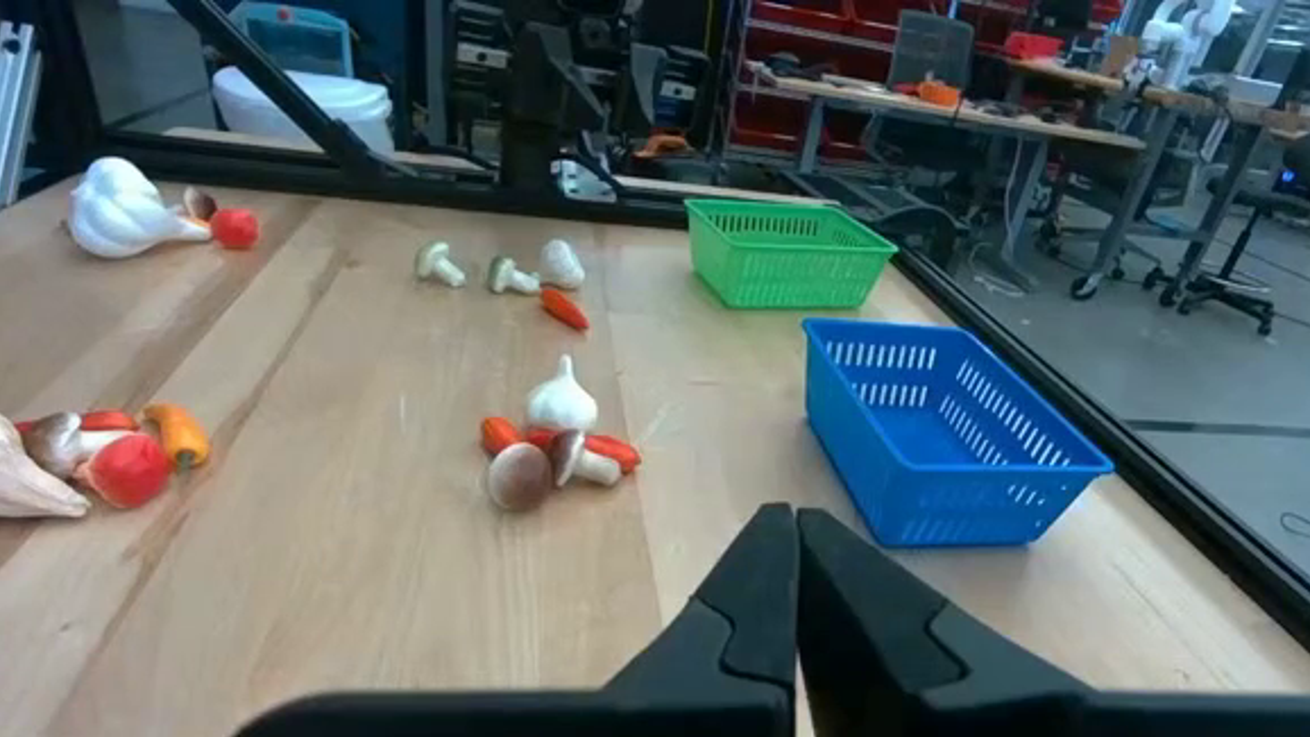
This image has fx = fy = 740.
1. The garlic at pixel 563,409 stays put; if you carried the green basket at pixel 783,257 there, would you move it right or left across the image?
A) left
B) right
A)
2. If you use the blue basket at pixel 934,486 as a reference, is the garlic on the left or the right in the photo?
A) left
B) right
A)
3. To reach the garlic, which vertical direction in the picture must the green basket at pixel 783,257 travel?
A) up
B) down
B)
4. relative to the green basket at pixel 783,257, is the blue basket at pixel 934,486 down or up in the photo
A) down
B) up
A)
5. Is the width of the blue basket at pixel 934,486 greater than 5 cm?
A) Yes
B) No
A)
